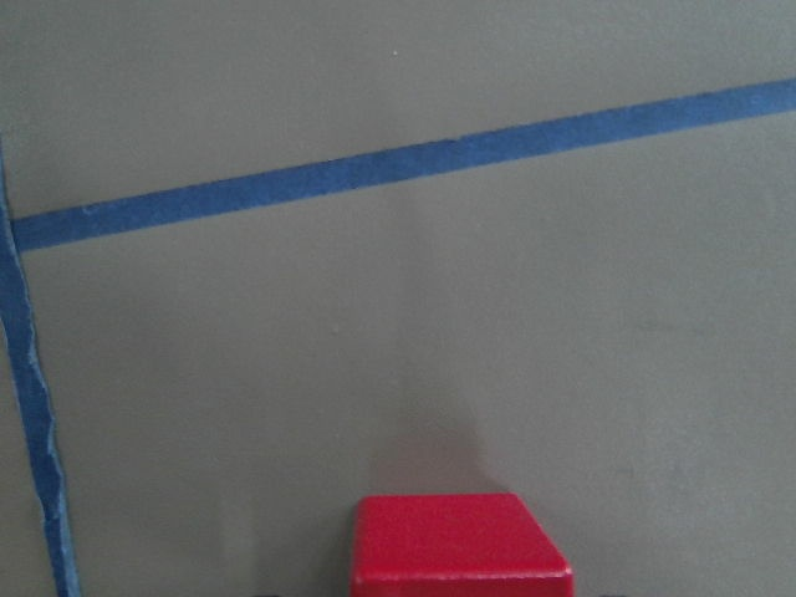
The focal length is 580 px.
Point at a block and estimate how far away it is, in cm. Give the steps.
Position in the image: (421, 546)
Endpoints: (355, 545), (554, 545)
Apparent size = 554 − 355 = 199 px
True size ≈ 4.9 cm
Depth = focal length × true size / apparent size = 580 × 4.9 / 199 = 14.3 cm
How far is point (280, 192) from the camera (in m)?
0.176
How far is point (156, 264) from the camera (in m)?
0.174
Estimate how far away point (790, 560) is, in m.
0.184
